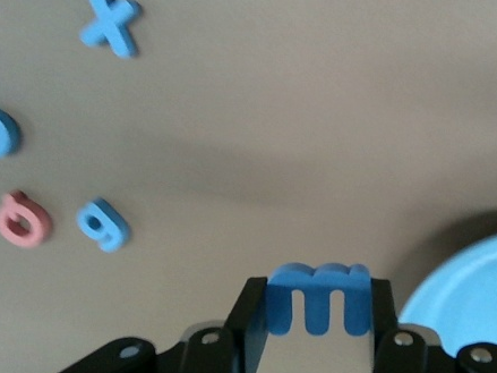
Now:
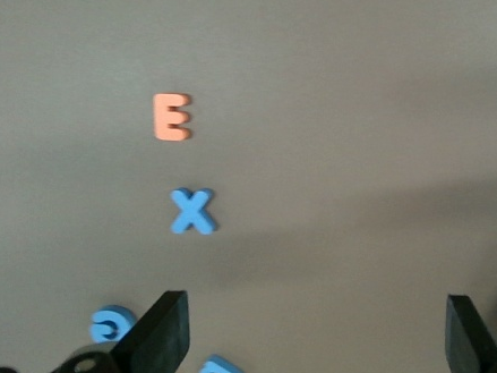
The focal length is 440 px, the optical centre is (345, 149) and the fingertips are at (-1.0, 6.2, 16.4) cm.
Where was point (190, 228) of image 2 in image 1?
[103, 43]
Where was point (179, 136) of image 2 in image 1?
out of view
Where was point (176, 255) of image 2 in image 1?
[79, 72]
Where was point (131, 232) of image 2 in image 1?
[31, 26]
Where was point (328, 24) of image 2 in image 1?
out of view
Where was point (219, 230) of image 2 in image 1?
[138, 58]
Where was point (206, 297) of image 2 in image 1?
[108, 131]
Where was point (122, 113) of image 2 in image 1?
out of view
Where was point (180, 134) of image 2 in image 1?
out of view
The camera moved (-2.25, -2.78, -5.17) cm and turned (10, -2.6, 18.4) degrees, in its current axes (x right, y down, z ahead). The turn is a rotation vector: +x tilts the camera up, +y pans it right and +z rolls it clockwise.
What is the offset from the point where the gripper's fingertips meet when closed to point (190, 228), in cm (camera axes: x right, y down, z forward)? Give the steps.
Same point in image 1: (103, 43)
Lens distortion: small
With the camera's turn undone = (103, 43) rotated by (-10, 2.6, -18.4) degrees = (122, 197)
Parallax in x = 122 - 190 = -68 px
Pixels from centre = 122 - 345 = -223 px
Depth = (focal length · move right - pixels from centre · move ahead) / parallax = (440 · (-2.25) - (-223) · (-5.17)) / (-68) = (-990 - 1152.91) / (-68) = -2142.91 / (-68) = 31.5 cm
Right of the camera = (x - centre x) · depth / focal length = (190 - 345) · 31.5 / 440 = -11.1 cm
Down from the camera = (y - centre y) · depth / focal length = (228 - 149) · 31.5 / 440 = 5.7 cm
Offset = (right, down, depth) - fingertips = (-11.1, 5.7, 31.5) - (-1.0, 6.2, 16.4) = (-10.1, -0.5, 15.1) cm
Would the fingertips close on that exact spot? no
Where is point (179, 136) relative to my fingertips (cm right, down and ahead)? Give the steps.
Same point in image 1: out of view, so can't triangulate
Depth ≈ 29.6 cm
Right of the camera = (x - centre x) · depth / focal length = (179 - 345) · 29.6 / 440 = -11.2 cm
Down from the camera = (y - centre y) · depth / focal length = (136 - 149) · 29.6 / 440 = -0.9 cm
Offset = (right, down, depth) - fingertips = (-11.2, -0.9, 29.6) - (-1.0, 6.2, 16.4) = (-10.2, -7.1, 13.2) cm
Would the fingertips close on that exact spot? no
